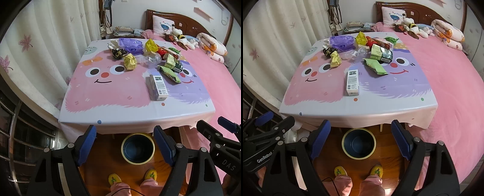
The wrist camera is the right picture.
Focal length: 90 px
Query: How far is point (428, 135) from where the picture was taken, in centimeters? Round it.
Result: 32 cm.
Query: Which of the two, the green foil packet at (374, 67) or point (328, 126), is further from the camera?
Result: The green foil packet at (374, 67), it's more distant.
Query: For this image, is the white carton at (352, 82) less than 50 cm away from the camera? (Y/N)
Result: Y
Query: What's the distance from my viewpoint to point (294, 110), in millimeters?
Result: Approximately 299 mm.
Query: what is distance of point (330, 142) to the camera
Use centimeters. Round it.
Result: Around 80 cm.
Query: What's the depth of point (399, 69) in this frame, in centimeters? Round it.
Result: It's roughly 35 cm from the lens.
